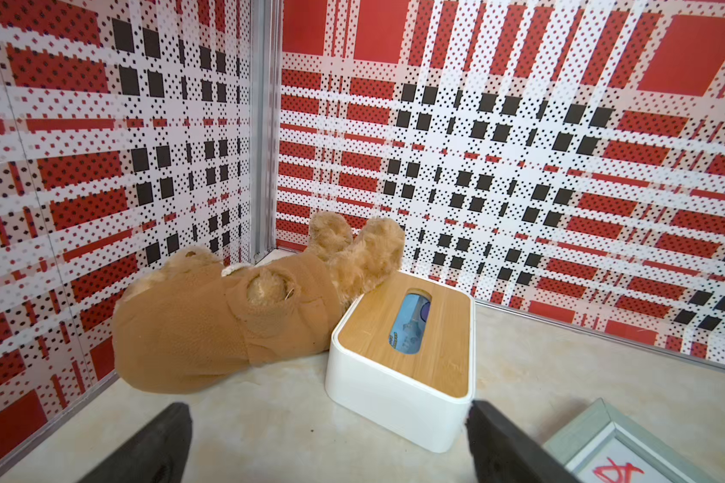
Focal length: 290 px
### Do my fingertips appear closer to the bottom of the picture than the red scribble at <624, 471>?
No.

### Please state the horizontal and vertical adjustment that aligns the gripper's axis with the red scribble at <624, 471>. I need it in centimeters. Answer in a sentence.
To line the gripper up with the red scribble at <624, 471> in its own frame, it should move 25.5cm to the right and 17.8cm down.

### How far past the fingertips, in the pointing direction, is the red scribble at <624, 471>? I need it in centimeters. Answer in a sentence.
Only counting the approach direction, the red scribble at <624, 471> is forward of the fingertip plane by 7.7cm.

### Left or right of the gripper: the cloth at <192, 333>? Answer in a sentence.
The cloth at <192, 333> lies to the gripper's left.

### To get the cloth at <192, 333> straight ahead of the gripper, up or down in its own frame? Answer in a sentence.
In the gripper's own frame, the vertical direction toward the cloth at <192, 333> is down.

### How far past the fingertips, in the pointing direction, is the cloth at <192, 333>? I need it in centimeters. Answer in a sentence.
The gripper's remaining advance to be level with the cloth at <192, 333> is 12.1cm.

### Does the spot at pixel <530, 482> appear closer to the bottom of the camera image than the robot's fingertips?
Yes.

